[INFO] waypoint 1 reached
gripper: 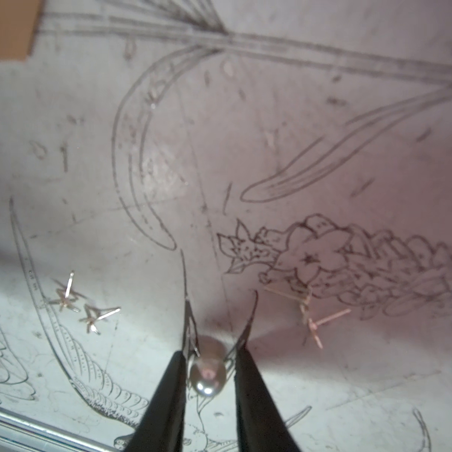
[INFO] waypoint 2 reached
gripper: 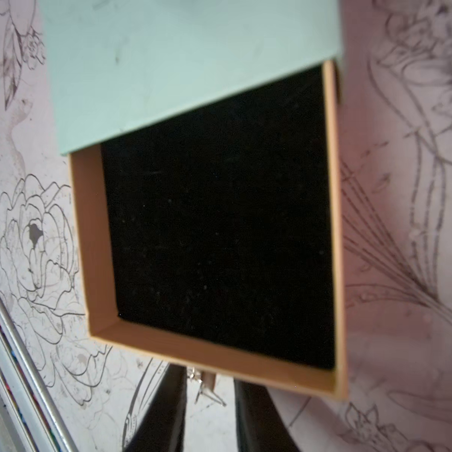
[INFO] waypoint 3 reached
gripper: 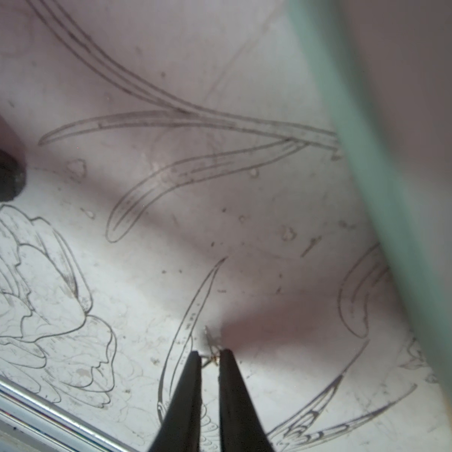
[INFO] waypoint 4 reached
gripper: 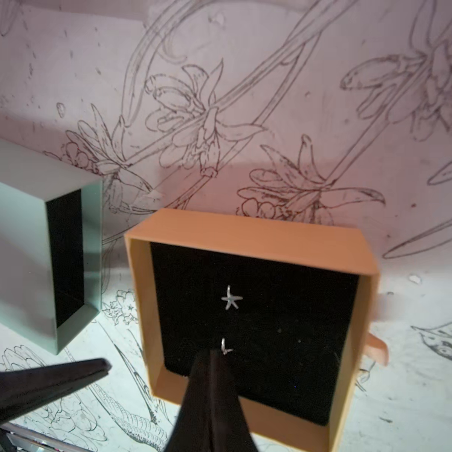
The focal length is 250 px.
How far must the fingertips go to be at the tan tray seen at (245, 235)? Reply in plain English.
Looks like 4.7 cm.
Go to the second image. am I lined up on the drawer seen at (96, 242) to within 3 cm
no
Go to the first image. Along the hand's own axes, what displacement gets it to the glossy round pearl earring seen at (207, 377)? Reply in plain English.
Travel 0.2 cm to the left, 0.3 cm down and 0.2 cm back.
